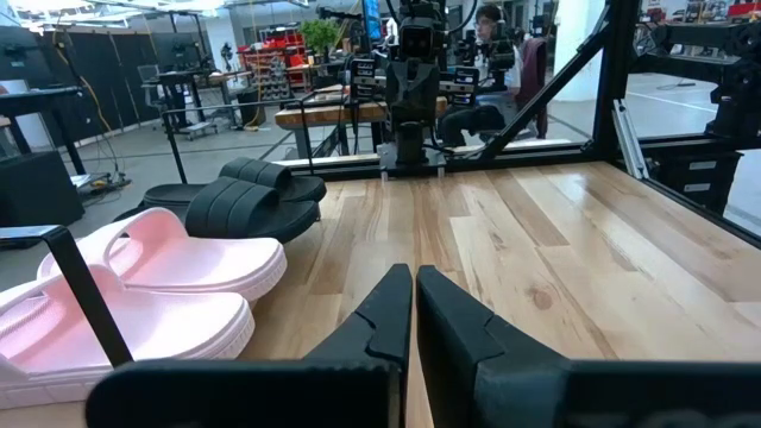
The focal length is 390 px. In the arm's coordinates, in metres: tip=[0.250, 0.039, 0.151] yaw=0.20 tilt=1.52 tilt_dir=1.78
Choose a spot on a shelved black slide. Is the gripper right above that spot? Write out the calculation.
Shelved black slide: pixel (236, 209)
Spot straight below the gripper: below the picture
Offset right in the picture ~ -0.176 m
Offset up in the picture ~ 0.285 m
Picture right, in the arm's axes = (cos(yaw), sin(yaw)) = (cos(0.20), sin(0.20)) = (0.980, 0.199)
Picture up, in the arm's axes = (-sin(yaw), cos(yaw)) = (-0.199, 0.980)
Move = offset right * picture right + offset up * picture up = -0.176 * (0.980, 0.199) + 0.285 * (-0.199, 0.980) = (-0.229, 0.244) m
Goal = tip + move = (0.250, 0.039) + (-0.229, 0.244) = (0.021, 0.283) m
Length of the move = sqrt((-0.229)**2 + 0.244**2) = 0.335 m
Lined up (within 0.02 m)? 0.335 >= 0.02, so no
